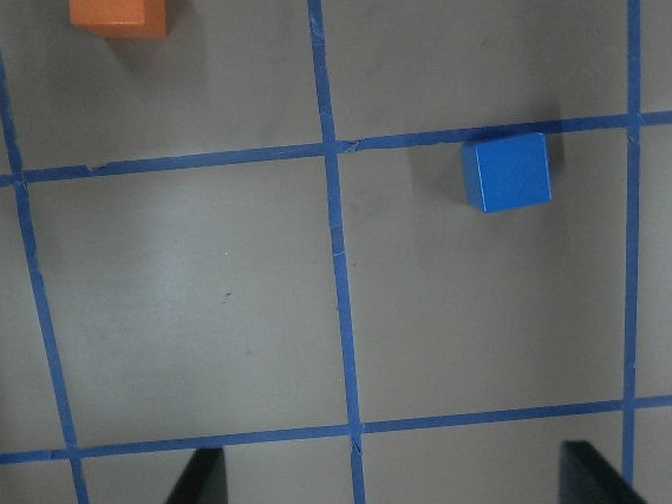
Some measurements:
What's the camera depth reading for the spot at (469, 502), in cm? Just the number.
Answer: 49
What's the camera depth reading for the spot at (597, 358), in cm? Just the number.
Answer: 46
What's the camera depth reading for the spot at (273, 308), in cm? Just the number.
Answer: 45
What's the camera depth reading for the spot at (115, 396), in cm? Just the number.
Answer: 47
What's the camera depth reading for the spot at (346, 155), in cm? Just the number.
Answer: 43
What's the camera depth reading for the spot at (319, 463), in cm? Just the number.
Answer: 48
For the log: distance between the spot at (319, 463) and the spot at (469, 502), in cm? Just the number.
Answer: 14
